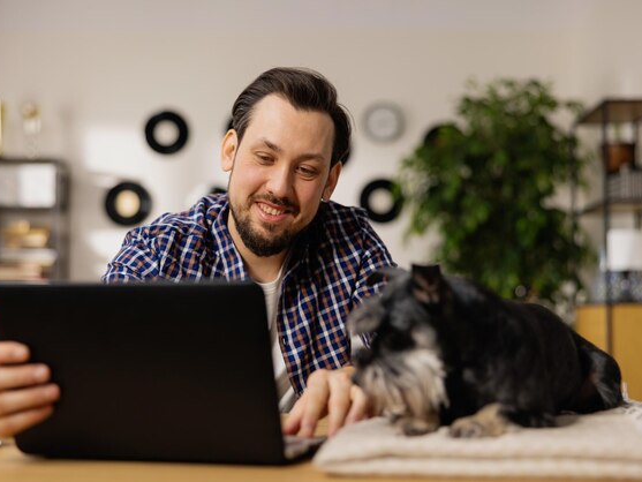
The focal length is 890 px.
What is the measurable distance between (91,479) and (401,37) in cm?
609

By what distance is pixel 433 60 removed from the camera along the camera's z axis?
661 cm

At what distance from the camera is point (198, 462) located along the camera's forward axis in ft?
3.09

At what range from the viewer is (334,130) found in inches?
77.0

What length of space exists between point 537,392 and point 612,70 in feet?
16.6

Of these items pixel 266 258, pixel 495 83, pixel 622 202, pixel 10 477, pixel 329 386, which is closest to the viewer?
pixel 10 477

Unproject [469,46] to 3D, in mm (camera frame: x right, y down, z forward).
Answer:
(1101, -1439, 6616)

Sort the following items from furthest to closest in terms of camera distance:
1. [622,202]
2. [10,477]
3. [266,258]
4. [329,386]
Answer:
[622,202] → [266,258] → [329,386] → [10,477]

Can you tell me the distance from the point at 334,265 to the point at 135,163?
191 inches

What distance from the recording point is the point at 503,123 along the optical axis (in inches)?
207

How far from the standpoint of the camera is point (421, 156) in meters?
5.36

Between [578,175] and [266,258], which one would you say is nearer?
[266,258]

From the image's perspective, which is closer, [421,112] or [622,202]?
[622,202]

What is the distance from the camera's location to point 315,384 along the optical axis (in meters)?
1.18

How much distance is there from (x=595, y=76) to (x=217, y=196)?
175 inches

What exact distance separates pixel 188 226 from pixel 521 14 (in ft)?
16.8

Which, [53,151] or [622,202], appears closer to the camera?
[622,202]

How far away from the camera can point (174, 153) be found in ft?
21.6

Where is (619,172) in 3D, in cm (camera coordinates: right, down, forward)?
(161, -37, 483)

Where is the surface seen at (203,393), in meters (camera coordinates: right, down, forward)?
(-0.12, 0.15, 0.90)

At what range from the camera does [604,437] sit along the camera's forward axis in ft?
2.76

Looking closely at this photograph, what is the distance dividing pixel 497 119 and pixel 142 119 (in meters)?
2.74

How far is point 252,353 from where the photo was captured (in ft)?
2.87
